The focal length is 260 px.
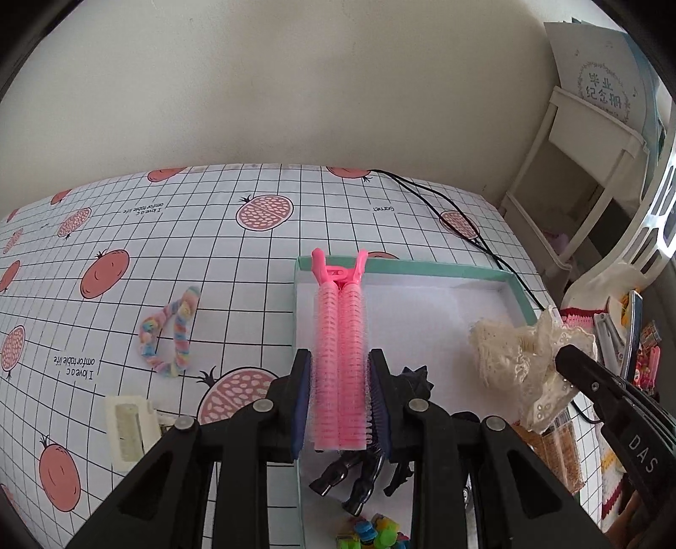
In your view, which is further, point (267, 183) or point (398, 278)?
point (267, 183)

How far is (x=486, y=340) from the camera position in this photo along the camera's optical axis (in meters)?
0.152

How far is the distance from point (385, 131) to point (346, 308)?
372mm

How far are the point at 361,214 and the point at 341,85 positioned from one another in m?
0.220

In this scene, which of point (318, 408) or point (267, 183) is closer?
point (318, 408)

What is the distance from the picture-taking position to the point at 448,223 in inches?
12.68

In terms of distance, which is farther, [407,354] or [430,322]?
[430,322]

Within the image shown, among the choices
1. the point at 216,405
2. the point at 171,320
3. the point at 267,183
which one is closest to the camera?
the point at 216,405

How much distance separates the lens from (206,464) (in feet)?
0.198

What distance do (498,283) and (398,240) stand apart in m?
0.123

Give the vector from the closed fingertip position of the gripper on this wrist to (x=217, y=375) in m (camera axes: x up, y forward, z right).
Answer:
(-0.025, 0.032, -0.084)

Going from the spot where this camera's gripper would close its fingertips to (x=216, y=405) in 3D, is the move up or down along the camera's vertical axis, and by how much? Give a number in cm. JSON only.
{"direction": "down", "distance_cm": 4.3}

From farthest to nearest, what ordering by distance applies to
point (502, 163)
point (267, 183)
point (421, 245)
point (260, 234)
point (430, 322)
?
point (502, 163) → point (267, 183) → point (421, 245) → point (260, 234) → point (430, 322)

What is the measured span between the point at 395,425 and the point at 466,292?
0.209 meters

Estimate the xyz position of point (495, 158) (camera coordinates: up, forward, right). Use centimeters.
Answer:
(26.0, 39.3, 31.2)

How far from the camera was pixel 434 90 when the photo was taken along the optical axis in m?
0.303

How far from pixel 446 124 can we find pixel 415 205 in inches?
7.38

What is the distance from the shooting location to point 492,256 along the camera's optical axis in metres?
0.291

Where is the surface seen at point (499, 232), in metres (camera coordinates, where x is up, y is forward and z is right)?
(0.091, 0.340, 0.254)

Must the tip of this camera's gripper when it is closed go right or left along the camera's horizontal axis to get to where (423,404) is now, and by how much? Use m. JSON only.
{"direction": "right", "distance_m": 0.029}

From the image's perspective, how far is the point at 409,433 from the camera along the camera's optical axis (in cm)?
6.9

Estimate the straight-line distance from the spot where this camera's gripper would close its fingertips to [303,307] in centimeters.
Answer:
8.1

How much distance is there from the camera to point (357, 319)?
0.403ft

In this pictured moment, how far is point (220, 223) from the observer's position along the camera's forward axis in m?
0.256

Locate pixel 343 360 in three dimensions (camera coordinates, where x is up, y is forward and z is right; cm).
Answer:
(-3.1, 11.1, 0.3)

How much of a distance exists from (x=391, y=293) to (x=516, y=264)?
219 mm

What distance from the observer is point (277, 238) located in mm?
253
